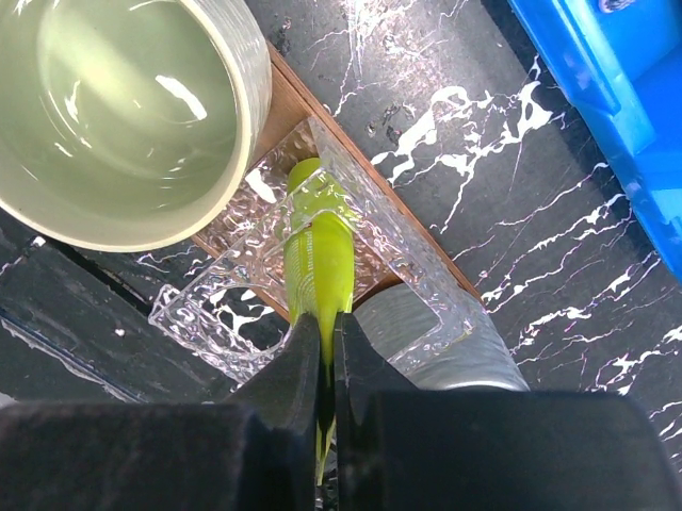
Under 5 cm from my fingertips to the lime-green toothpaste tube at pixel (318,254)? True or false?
True
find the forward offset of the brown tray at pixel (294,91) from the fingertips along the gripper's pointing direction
For the fingertips to be even with the brown tray at pixel (294,91), the arm must advance 12.3 cm.
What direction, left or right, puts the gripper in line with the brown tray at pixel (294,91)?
The brown tray at pixel (294,91) is positioned to the gripper's left.
